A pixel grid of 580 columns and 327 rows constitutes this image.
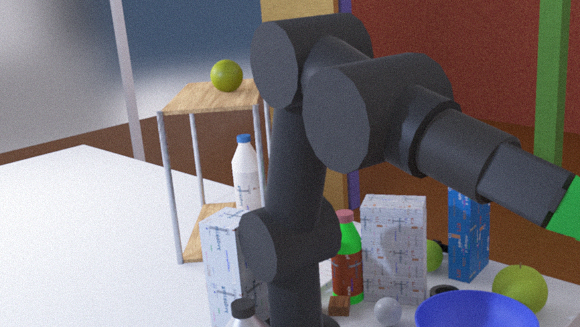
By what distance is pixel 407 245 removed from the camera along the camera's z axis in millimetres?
967

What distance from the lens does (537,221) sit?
44.1cm

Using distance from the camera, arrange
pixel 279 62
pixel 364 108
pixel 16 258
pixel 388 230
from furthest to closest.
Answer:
pixel 16 258
pixel 388 230
pixel 279 62
pixel 364 108

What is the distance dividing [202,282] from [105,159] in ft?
3.283

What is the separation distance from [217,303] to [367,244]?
0.845 ft

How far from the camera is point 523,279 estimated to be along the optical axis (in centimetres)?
91.2

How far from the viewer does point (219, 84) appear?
1.231 metres

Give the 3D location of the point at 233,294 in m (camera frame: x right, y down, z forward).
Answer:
(-0.082, 0.189, 0.884)

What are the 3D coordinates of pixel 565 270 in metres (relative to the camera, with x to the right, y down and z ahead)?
(1.067, 0.412, 2.370)

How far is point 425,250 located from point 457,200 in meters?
0.100

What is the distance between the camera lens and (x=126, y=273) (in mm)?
1189

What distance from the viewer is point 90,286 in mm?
1149

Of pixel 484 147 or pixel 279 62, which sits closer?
pixel 484 147

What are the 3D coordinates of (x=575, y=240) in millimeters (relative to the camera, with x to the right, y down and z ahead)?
(1212, 329, 2606)

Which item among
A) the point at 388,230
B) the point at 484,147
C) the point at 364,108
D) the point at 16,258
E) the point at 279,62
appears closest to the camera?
the point at 484,147

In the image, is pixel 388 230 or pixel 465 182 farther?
pixel 388 230

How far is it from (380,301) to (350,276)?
0.076 meters

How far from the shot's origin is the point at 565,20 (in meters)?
2.554

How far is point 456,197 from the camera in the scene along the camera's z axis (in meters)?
1.019

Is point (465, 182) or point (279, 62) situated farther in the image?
point (279, 62)

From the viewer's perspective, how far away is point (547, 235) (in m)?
2.676

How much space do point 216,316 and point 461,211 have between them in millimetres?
435

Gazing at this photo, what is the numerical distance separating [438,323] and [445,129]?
1.619ft
